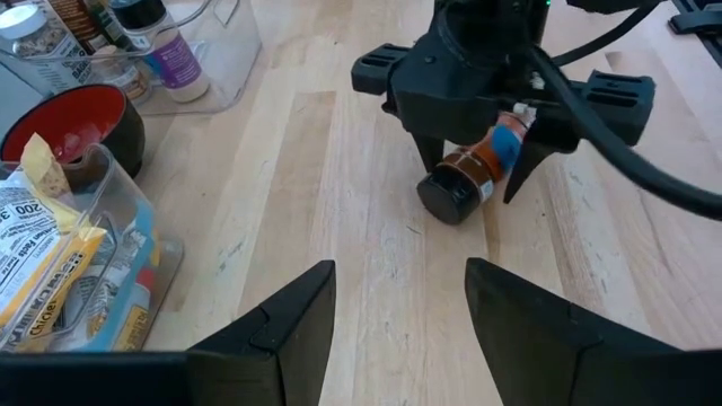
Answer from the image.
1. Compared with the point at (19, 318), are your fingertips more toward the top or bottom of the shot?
top
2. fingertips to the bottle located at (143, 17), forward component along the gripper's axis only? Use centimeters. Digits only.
28.6
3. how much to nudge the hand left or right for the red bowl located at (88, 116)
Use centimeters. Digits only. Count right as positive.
-28.6
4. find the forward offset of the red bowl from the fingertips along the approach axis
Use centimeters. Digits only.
27.2
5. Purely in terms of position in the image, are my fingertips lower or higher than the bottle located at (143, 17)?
lower
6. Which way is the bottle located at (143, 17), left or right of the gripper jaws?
left
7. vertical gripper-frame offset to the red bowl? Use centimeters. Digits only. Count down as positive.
-1.7
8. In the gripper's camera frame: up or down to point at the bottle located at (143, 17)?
up
